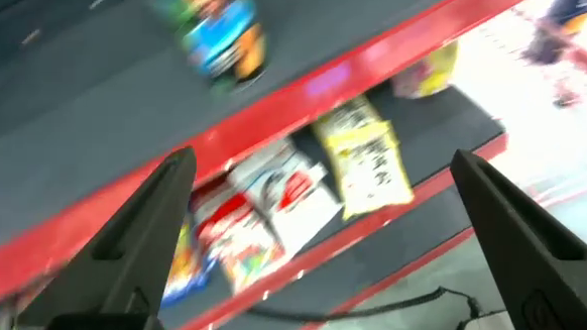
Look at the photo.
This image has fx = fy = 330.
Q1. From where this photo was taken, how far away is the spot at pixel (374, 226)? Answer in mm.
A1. ~661 mm

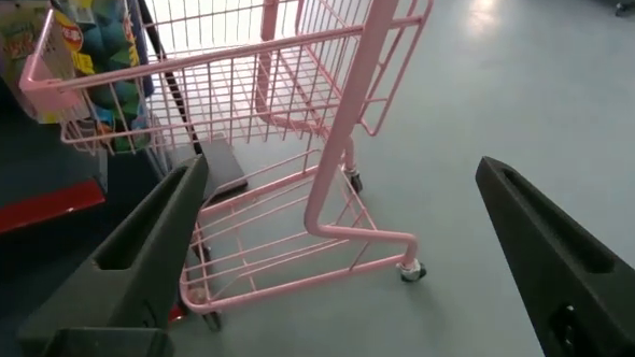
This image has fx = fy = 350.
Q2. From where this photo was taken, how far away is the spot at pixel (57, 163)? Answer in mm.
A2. ~585 mm

